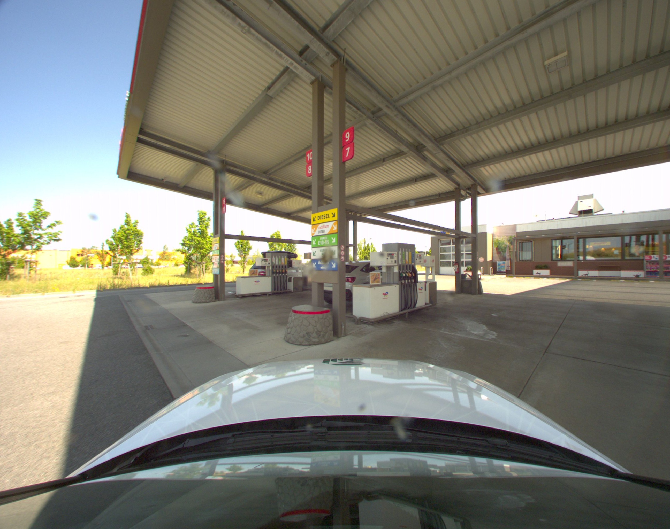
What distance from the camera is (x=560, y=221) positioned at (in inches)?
772

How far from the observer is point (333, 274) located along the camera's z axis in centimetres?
516

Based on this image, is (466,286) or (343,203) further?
(466,286)

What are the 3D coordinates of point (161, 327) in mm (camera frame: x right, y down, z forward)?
(-4422, 1578, 6239)

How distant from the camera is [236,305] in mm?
9050

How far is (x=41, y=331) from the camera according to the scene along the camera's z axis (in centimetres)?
584

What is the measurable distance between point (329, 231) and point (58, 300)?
1420 cm

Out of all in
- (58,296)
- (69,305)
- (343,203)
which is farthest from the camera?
(58,296)

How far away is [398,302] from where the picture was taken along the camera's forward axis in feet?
22.5

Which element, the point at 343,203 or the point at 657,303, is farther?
the point at 657,303

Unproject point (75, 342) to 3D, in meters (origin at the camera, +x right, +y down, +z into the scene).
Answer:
(-5.30, 1.57, 5.02)

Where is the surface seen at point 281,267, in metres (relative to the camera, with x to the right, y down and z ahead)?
(-2.85, 0.21, 12.26)

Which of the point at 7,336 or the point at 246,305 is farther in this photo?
the point at 246,305

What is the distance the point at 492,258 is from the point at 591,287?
32.9 feet

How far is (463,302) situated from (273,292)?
8.00 metres

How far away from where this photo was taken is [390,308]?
6.61 metres

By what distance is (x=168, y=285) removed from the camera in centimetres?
1805

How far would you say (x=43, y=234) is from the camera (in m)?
18.3

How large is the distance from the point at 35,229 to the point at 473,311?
28632 mm

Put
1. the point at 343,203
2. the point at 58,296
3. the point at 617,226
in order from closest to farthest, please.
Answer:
the point at 343,203 < the point at 58,296 < the point at 617,226

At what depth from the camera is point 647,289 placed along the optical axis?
38.1 feet

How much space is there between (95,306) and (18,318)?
191 cm

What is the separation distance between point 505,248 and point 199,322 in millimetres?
24329
